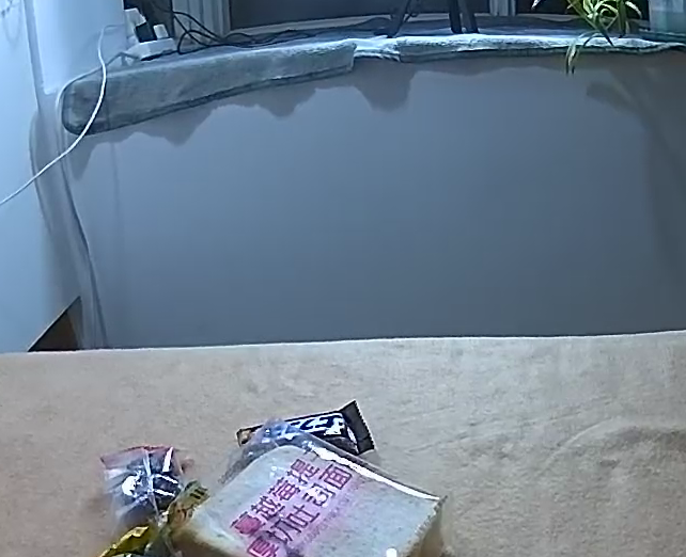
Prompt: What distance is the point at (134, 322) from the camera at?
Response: The camera is 100.1cm from the point at (134, 322).

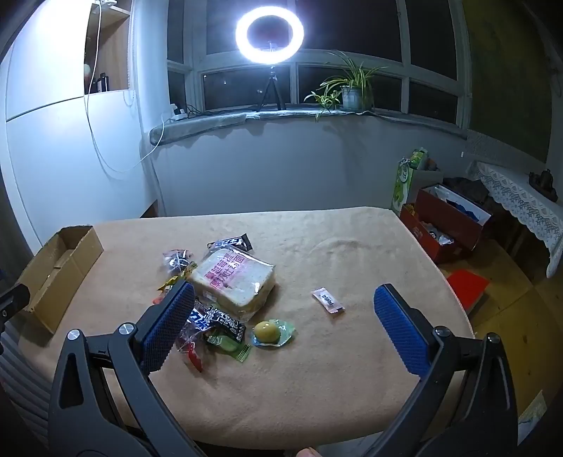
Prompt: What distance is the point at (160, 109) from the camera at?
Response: The camera is 84.7cm from the point at (160, 109).

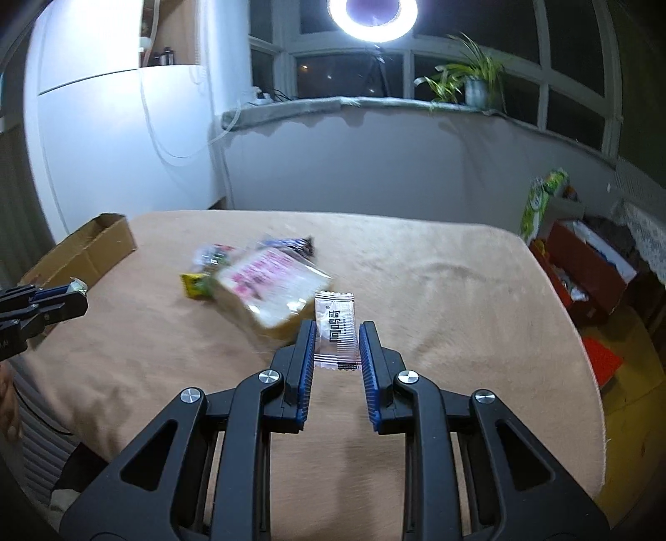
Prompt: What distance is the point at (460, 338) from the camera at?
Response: The camera is 20.7cm from the point at (460, 338).

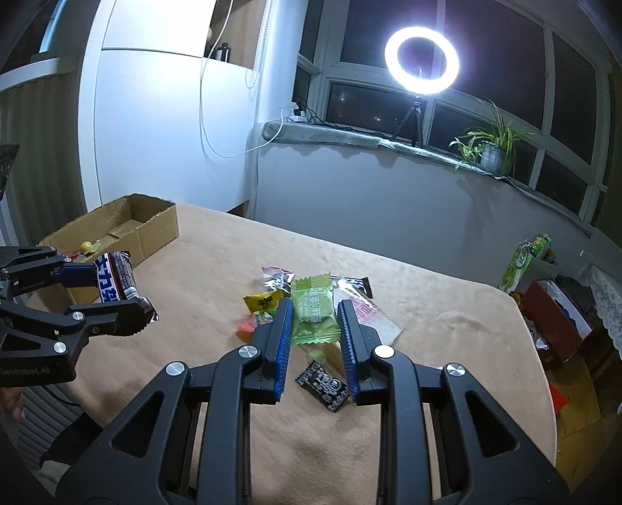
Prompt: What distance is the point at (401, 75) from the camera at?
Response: The camera is 64.5cm from the point at (401, 75).

